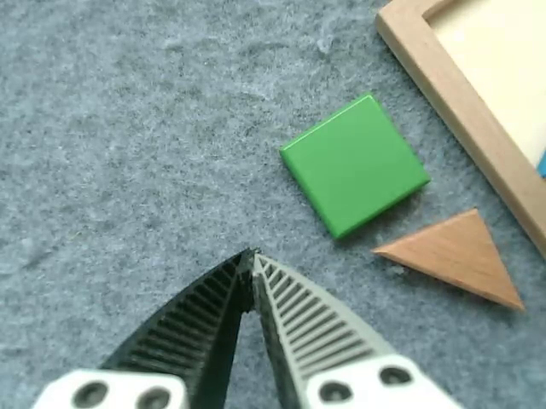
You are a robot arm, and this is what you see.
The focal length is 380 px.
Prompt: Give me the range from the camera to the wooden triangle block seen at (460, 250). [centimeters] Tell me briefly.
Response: Estimated at 11.7 centimetres.

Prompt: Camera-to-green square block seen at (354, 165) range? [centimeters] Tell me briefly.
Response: I'd estimate 12.2 centimetres.

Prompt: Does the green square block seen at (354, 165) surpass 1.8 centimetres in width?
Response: yes

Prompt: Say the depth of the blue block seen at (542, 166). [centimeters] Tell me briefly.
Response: I'd estimate 12.0 centimetres.

